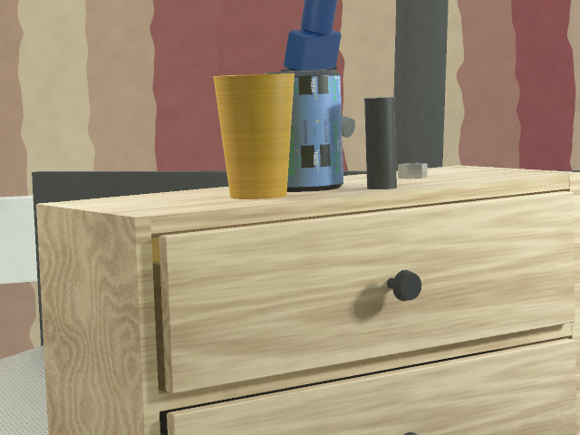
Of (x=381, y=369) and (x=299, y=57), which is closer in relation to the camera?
(x=381, y=369)

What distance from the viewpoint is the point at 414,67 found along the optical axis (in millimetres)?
1834

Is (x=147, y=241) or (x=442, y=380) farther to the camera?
(x=442, y=380)

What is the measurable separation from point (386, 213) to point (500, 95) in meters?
2.978

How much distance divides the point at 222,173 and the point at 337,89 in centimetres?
81.5

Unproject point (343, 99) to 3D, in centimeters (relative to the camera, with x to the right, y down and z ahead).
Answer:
(14.4, -32.2, 412.7)

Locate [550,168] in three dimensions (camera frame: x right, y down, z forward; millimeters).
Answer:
(743, -141, 4327)

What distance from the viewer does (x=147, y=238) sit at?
122.2 centimetres

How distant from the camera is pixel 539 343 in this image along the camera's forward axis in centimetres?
154.5

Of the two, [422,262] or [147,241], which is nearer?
[147,241]

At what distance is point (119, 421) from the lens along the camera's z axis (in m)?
1.268

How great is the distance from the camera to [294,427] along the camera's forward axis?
130.4 centimetres

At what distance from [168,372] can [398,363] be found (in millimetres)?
245

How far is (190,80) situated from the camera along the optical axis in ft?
13.124

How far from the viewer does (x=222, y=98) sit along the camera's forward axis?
1335mm

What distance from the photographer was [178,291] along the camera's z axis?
48.39 inches

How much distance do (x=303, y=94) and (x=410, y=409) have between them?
30.2cm
